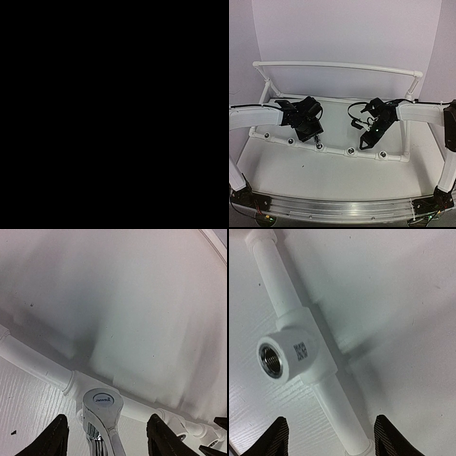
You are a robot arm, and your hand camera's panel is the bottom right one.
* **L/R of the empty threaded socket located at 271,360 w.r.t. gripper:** left
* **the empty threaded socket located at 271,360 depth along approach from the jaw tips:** 3.5 centimeters
